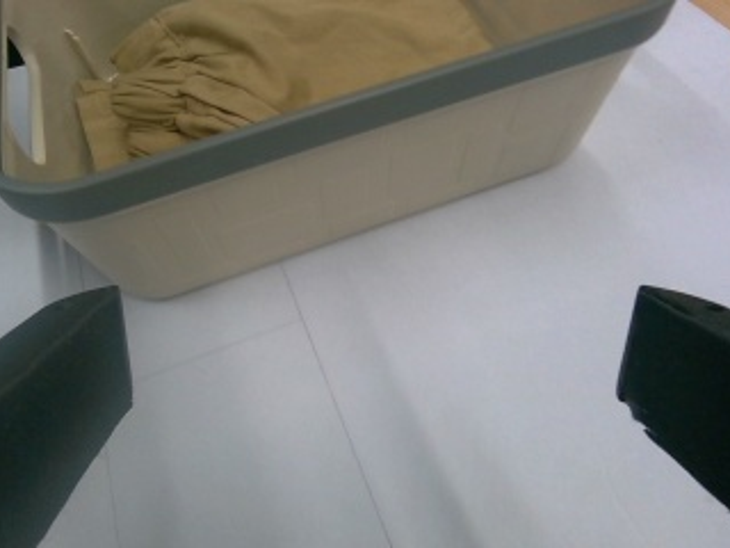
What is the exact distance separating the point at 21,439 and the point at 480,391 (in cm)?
17.1

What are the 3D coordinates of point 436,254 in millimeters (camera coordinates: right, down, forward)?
(33, -9, 235)

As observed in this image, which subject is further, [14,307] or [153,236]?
[14,307]

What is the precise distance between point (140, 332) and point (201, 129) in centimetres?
9.8

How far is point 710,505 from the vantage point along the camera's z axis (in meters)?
0.18

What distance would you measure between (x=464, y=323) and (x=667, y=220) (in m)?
0.11

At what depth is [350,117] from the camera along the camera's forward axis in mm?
164

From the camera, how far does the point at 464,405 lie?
199 mm

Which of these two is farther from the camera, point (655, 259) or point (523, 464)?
point (655, 259)

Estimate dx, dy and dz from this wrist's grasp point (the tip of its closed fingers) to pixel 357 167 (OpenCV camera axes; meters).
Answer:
(-0.004, -0.048, 0.081)

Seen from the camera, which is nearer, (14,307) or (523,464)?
(523,464)

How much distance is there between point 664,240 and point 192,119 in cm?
22.6

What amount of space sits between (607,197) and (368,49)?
14.5 centimetres

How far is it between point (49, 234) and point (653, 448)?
28.9 cm

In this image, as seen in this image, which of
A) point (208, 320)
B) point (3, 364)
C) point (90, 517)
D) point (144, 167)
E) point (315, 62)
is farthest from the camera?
point (315, 62)

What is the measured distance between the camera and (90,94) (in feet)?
0.90

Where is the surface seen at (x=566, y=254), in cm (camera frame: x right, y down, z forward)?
(9.2, -0.9, 23.5)

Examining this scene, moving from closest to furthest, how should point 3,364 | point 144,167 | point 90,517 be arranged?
point 3,364 → point 144,167 → point 90,517

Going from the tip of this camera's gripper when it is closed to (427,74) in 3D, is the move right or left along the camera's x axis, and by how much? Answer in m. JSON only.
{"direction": "right", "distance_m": 0.020}

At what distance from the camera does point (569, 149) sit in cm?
25.0

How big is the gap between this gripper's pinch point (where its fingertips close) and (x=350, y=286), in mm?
114

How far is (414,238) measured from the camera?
0.24m

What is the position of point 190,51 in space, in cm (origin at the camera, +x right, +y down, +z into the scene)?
(-9.2, -11.7, 25.3)

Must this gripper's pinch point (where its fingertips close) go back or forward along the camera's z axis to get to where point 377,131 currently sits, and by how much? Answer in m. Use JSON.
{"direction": "forward", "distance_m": 0.068}

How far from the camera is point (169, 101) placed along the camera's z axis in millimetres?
228

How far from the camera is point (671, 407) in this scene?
83 millimetres

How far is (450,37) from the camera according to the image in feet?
0.92
